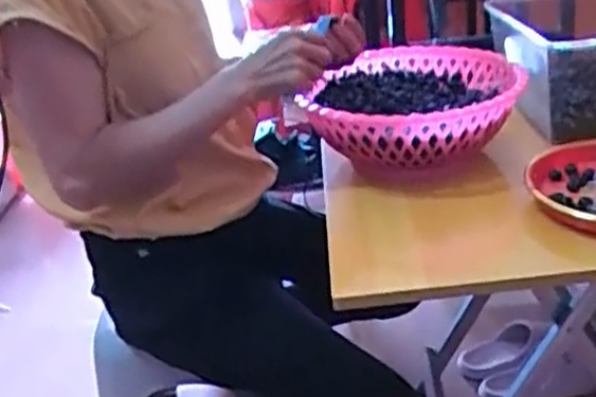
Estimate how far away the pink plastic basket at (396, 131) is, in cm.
102.1
